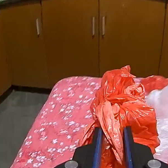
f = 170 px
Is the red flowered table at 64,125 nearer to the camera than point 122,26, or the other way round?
The red flowered table at 64,125.

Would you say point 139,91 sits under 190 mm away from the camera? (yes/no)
Yes.

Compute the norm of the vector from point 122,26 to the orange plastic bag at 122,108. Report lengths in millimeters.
889 mm.

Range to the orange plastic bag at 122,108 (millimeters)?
127 mm.

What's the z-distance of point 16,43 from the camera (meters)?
1.169 m.

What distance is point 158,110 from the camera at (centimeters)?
24.2 cm.

